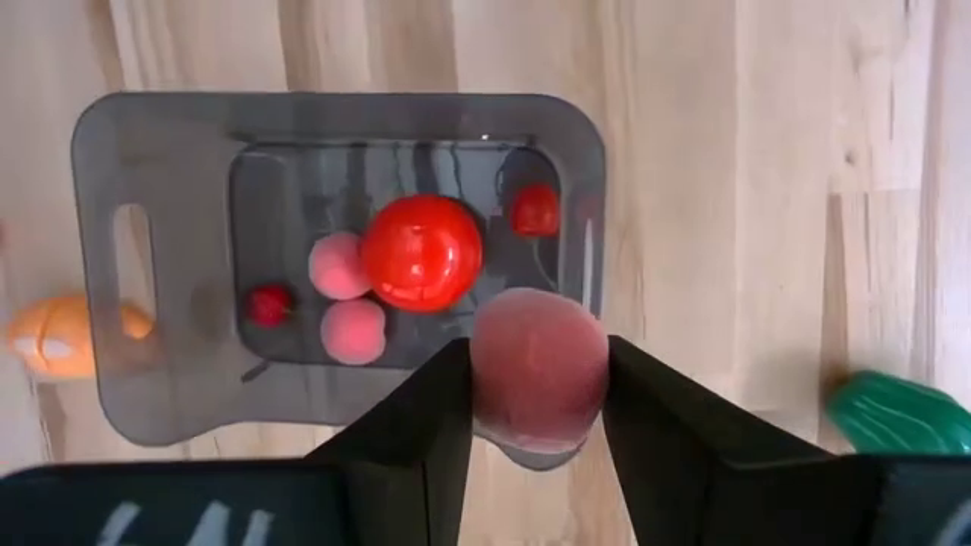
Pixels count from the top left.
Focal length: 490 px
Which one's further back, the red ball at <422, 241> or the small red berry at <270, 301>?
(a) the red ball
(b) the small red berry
(b) the small red berry
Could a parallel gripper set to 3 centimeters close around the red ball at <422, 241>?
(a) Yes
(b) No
(b) No
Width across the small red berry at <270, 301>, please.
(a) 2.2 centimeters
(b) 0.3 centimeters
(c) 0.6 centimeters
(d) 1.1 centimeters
(a) 2.2 centimeters
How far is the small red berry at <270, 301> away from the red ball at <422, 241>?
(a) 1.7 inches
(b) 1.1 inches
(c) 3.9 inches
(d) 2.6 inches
(c) 3.9 inches
